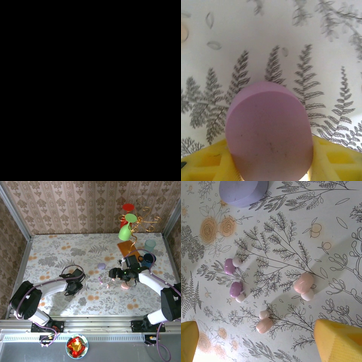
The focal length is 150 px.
alignment offset from the gripper's centerline to the lilac rounded plastic case located at (242,192)	left by 0.5 inches, up by 3.2 inches
axial distance tip to the lilac rounded plastic case located at (242,192)	4.4 inches
